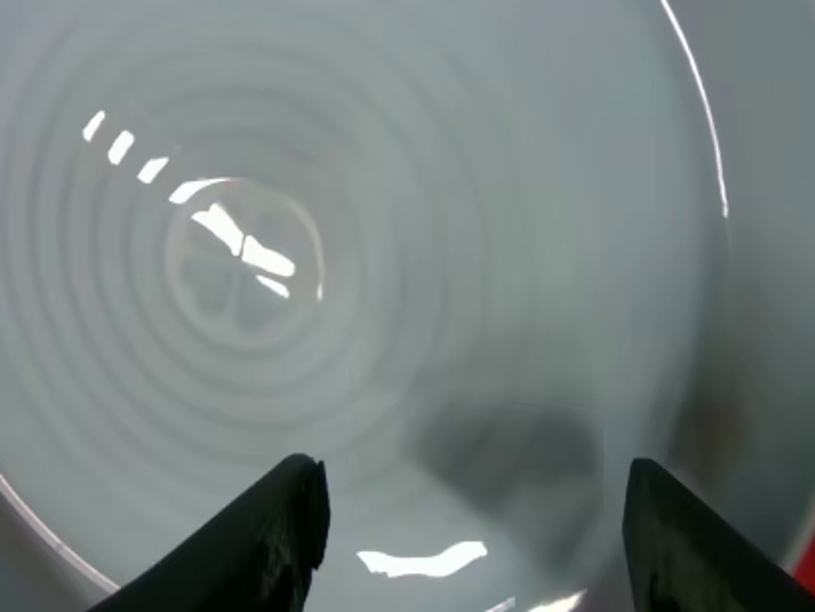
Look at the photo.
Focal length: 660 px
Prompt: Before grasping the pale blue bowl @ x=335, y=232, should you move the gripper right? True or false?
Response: False.

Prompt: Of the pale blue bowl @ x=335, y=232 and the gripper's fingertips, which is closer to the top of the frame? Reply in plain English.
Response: The pale blue bowl @ x=335, y=232 is closer to the top edge than the gripper's fingertips.

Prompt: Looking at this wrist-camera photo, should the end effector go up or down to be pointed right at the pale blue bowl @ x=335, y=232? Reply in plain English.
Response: Up, in the image.

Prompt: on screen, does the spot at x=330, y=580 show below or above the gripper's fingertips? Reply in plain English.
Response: The spot at x=330, y=580 appears below the gripper's fingertips in the photo.

